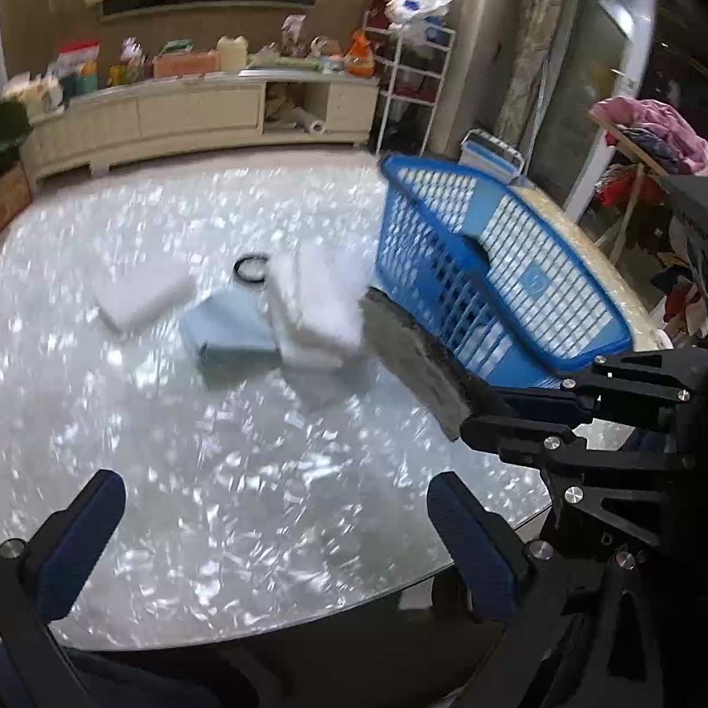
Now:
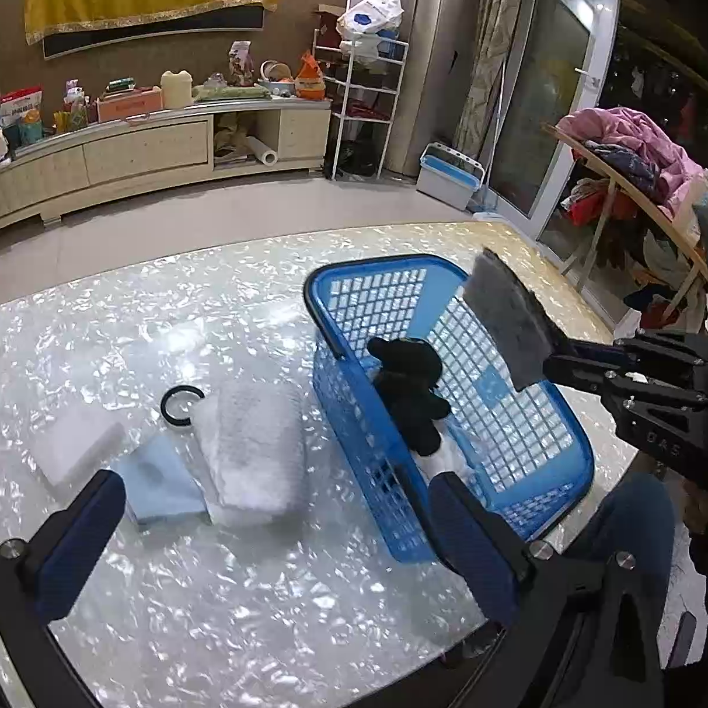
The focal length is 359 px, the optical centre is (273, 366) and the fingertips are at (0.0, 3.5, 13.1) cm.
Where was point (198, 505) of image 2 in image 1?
[270, 345]
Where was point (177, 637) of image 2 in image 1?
[232, 485]
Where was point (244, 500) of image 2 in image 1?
[322, 328]
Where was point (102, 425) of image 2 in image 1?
[174, 276]
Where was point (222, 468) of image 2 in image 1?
[299, 304]
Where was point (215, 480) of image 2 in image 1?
[291, 316]
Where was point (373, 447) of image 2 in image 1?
[452, 267]
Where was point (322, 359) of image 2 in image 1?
[392, 223]
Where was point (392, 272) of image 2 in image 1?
[449, 173]
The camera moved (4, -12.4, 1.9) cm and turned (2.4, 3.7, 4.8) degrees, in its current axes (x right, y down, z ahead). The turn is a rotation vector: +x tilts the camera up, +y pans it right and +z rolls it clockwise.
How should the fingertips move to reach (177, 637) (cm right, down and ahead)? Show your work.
In image 1: (232, 485)
Lens distortion: too large to triangulate
Depth ~ 22.8 cm
Right of the camera ~ -8.0 cm
Down from the camera ~ 22.5 cm
Offset = (right, down, depth) - fingertips = (-8.0, 22.5, 22.8) - (0.0, 3.5, 13.1) = (-8.0, 19.0, 9.7) cm
Between the fingers? no
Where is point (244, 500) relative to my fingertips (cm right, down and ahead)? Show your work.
In image 1: (322, 328)
Lens distortion: small
With the camera's turn undone = (322, 328) rotated by (-2.4, -3.7, -4.8) degrees = (296, 340)
Disparity in y = 340 - 500 = -160 px
Pixels from centre = 340 - 366 = -26 px
Depth = (focal length * move down - pixels from centre * move ahead) / disparity = (359 * (-12.4) - (-26) * 1.9) / (-160) = (-4451.6 - (-49.4)) / (-160) = -4402.2 / (-160) = 27.5 cm
Right of the camera ~ -2.4 cm
Down from the camera ~ 10.8 cm
Offset = (right, down, depth) - fingertips = (-2.4, 10.8, 27.5) - (0.0, 3.5, 13.1) = (-2.4, 7.3, 14.4) cm
Between the fingers? no
